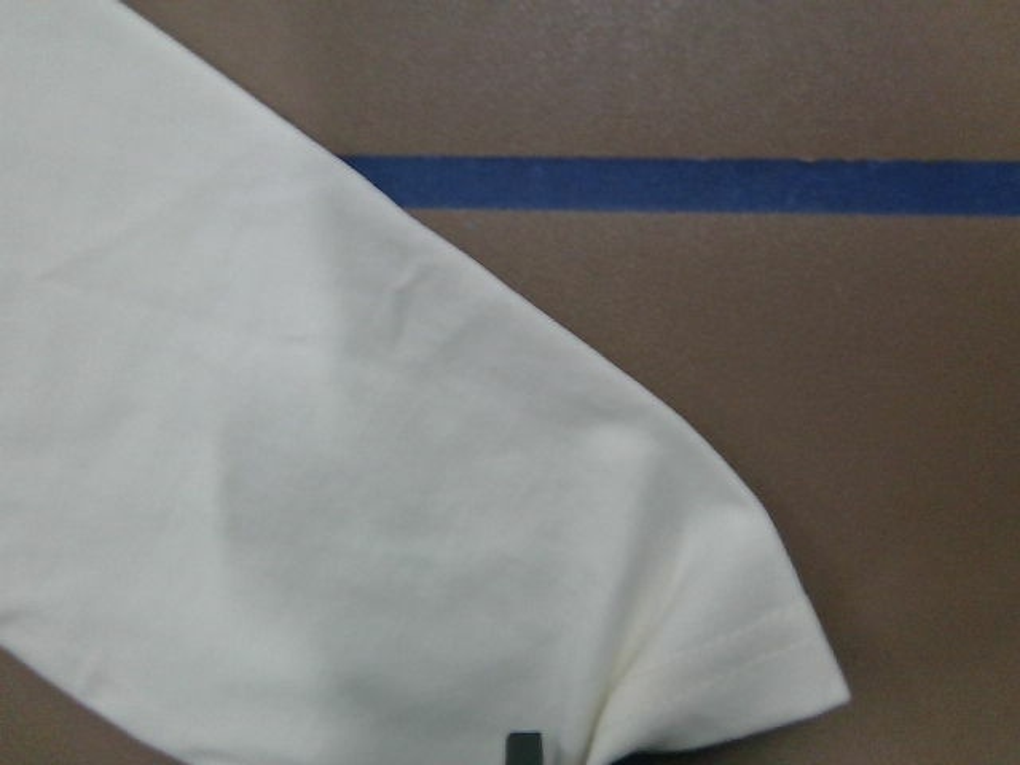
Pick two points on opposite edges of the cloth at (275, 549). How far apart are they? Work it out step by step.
Physical span ≈ 12.6 cm
Opposite edges: (137, 735), (484, 270)
Apparent span = √((484 - 137)² + (735 - 270)²) = 580 px
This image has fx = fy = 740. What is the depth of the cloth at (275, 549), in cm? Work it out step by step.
Distance from the camera = focal length × physical span / apparent span = 740 × 12.6 / 580 = 16.1 cm
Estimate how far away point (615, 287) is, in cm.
14.5
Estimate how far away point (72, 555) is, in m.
0.16
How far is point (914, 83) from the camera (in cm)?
13.7
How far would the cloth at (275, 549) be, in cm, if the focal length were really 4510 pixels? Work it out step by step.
Distance from the camera = focal length × physical span / apparent span = 4510 × 12.6 / 580 = 98.0 cm
